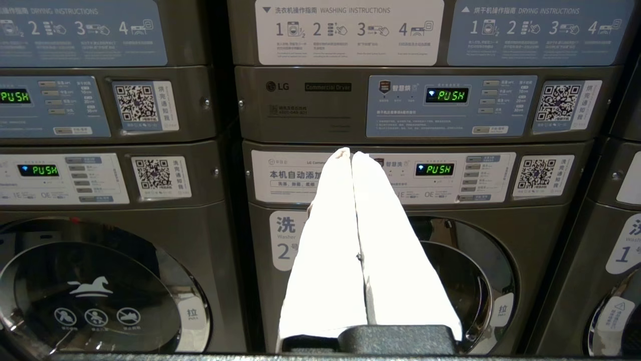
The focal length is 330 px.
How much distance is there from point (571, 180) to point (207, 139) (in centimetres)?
70.7

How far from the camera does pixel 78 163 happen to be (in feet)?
1.953

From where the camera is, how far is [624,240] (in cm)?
66.2

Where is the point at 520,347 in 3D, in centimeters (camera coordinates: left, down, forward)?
(-54.4, 44.9, 88.5)

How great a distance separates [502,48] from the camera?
516 millimetres

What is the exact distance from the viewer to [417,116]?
56.0 centimetres

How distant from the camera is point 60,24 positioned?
1.637 ft

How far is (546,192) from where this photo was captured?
0.642 m

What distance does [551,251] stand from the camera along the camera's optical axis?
716 millimetres

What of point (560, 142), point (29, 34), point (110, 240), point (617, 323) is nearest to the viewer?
point (29, 34)

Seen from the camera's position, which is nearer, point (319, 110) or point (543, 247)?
point (319, 110)

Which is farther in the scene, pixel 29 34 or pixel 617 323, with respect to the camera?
pixel 617 323

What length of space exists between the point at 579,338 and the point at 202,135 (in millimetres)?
981

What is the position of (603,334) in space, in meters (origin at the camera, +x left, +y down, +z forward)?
(-0.667, 0.357, 0.766)

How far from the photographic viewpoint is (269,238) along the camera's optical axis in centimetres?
67.9

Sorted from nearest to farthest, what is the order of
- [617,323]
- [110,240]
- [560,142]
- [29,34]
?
[29,34] → [560,142] → [110,240] → [617,323]

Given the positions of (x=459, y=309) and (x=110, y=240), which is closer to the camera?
(x=110, y=240)

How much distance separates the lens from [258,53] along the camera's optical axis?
52.5 cm

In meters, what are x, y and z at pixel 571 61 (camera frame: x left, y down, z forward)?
(-0.409, -0.197, 0.531)

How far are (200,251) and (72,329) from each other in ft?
1.393

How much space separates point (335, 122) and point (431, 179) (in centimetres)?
21.1

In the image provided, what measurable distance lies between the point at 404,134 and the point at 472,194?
189 millimetres

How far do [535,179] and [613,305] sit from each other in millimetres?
388
